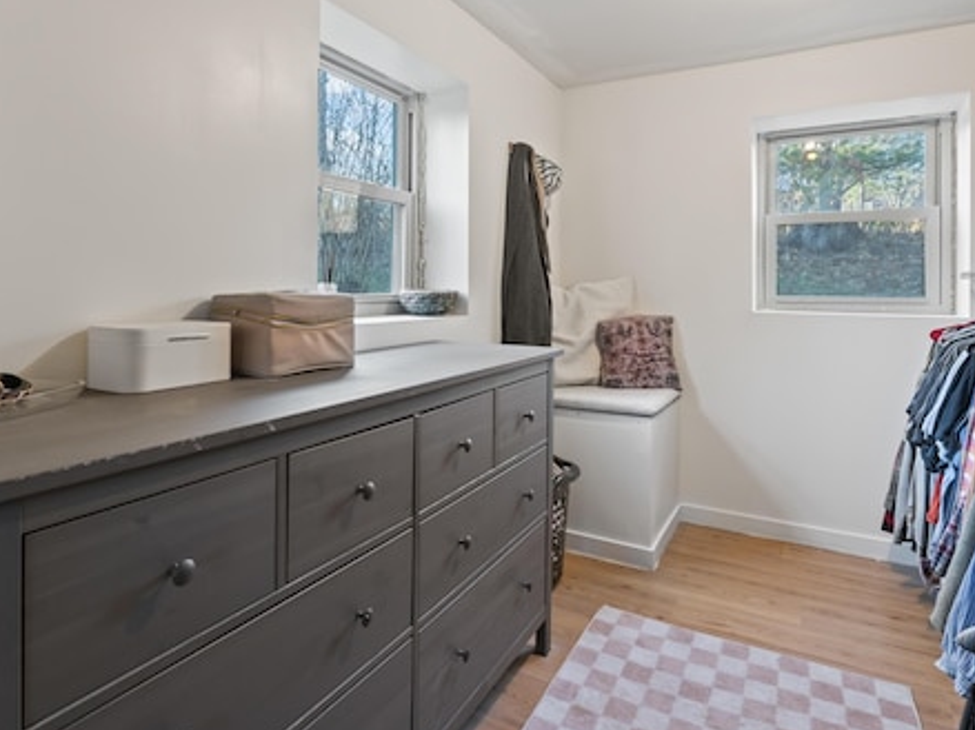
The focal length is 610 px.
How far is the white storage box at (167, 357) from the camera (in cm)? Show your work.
Edge pixels: (85, 360), (231, 353)
Real size ≈ 26.9 cm
Apparent size = √((231 - 85)² + (360 - 353)²) = 146 px
Distance from the camera = focal length × real size / apparent size = 610 × 26.9 / 146 = 112.4 cm
